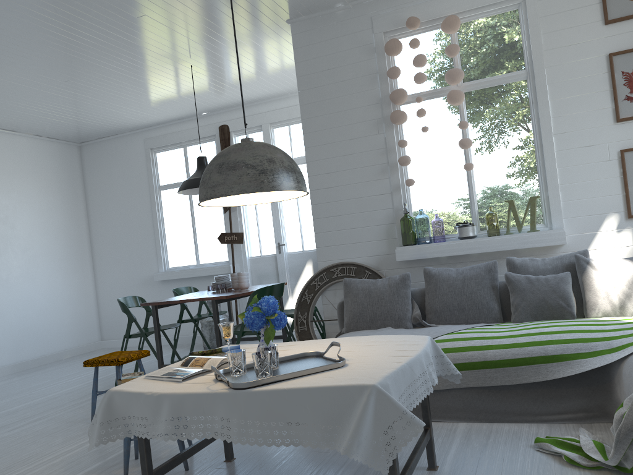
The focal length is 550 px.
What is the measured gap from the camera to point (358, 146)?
5458 mm

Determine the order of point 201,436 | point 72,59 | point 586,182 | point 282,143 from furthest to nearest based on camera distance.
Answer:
point 282,143 → point 72,59 → point 586,182 → point 201,436

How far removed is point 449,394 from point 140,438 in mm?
2055

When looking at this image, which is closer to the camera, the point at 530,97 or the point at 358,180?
the point at 530,97

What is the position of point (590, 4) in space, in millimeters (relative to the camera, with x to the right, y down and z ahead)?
(2326, -2069, 4661)

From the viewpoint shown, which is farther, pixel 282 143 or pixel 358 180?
pixel 282 143

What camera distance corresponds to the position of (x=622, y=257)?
4639mm

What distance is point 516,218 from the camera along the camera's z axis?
4.86m

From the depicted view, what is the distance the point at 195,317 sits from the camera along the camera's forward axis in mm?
7529

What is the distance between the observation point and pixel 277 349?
2679 millimetres

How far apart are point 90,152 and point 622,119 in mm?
8359

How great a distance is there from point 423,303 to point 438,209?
1.00 meters

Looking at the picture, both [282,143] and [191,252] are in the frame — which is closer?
[282,143]

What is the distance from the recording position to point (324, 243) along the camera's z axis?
563cm

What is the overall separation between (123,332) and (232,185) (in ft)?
25.4

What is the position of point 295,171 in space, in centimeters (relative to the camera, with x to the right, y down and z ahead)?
(-11, -39, 283)

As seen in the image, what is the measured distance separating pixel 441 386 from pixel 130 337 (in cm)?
390

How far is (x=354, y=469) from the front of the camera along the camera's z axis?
315 cm

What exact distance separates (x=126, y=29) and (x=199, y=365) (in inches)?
155

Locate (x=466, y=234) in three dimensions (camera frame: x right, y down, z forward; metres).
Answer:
(1.36, -0.12, 4.96)

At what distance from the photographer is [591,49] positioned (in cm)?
467

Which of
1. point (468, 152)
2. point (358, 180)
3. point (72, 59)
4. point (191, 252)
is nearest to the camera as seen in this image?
point (468, 152)

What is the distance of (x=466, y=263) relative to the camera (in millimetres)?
5115
